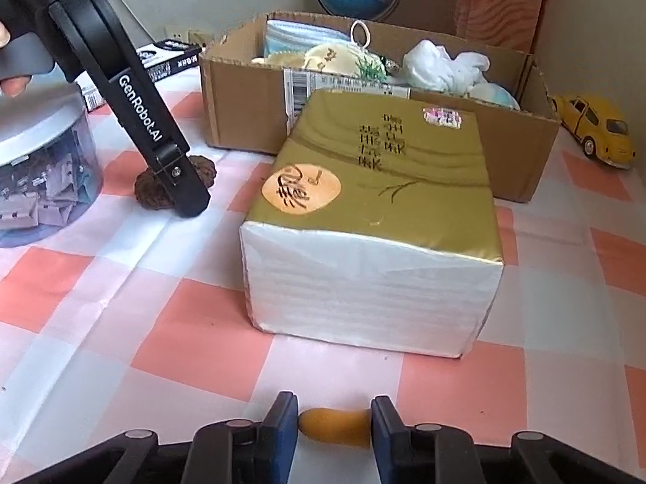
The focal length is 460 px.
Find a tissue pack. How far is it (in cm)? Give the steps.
Pixel: (369, 233)
Opposite edges: (252, 205), (499, 237)
Apparent size = sqrt((499 - 252)^2 + (237 - 205)^2) = 249 px
Actual size: about 9.2 cm
Distance = focal length * actual size / apparent size = 460 * 9.2 / 249 = 17.0 cm
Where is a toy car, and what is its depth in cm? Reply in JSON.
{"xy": [596, 124], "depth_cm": 33.8}
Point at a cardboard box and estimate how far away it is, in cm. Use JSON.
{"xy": [245, 96], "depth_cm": 26.7}
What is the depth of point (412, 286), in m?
0.17
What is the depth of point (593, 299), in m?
0.23
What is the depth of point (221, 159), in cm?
29.7
